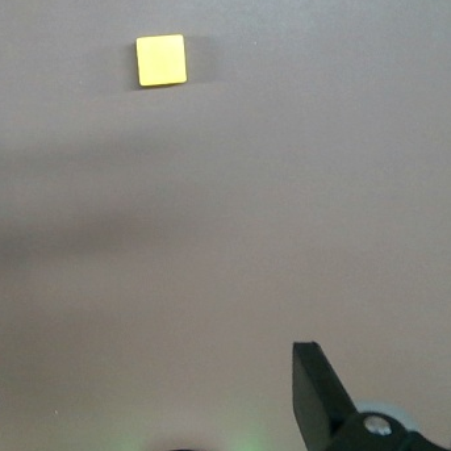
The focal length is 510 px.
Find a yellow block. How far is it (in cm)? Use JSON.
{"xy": [161, 53], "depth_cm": 54.4}
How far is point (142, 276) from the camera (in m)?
0.639
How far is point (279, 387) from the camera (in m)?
0.671
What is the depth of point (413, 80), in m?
0.585
